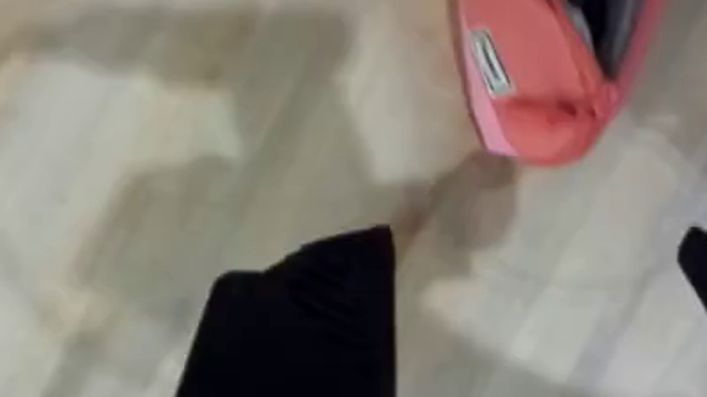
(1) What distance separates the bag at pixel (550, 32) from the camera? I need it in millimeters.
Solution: Roughly 301 millimeters.
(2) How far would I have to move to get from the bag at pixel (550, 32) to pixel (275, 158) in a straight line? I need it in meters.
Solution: approx 0.16 meters
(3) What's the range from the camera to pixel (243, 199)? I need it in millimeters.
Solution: Pixel (243, 199) sits about 361 millimeters away.
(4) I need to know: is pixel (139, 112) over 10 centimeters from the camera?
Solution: Yes
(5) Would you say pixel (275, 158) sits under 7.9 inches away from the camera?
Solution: No
